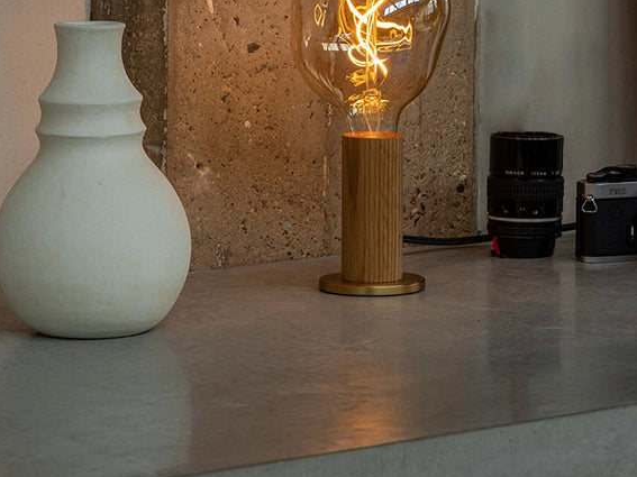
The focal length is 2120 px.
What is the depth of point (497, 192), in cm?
199.1
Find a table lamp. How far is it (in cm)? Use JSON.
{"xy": [372, 89], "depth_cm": 186.4}
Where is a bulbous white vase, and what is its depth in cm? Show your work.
Position in the image: (91, 204)
Endpoints: (89, 23), (91, 337)
Span in the image = sqrt((91 - 89)^2 + (337 - 23)^2) = 314 px
True span: about 25.0 cm
Distance from the camera = focal length * true span / span in the image = 2120 * 25.0 / 314 = 168.8 cm
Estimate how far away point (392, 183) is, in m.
1.834
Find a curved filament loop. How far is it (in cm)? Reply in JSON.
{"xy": [372, 43], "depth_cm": 185.1}
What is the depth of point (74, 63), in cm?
170.6
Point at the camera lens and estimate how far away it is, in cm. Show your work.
Position in the image: (525, 192)
Endpoints: (522, 257), (527, 131)
Span in the image = sqrt((527 - 522)^2 + (257 - 131)^2) = 126 px
True span: about 11.8 cm
Distance from the camera = focal length * true span / span in the image = 2120 * 11.8 / 126 = 198.5 cm
